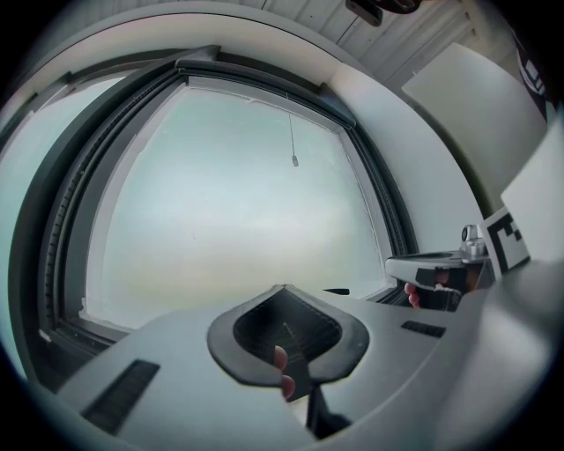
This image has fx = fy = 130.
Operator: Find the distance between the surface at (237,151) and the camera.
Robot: approx. 0.30 m
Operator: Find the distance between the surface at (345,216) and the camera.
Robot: approx. 0.39 m
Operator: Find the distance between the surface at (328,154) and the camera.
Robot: approx. 0.49 m
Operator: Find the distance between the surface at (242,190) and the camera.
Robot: approx. 0.27 m
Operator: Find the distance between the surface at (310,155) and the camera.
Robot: approx. 0.43 m
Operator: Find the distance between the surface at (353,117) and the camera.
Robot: approx. 0.59 m
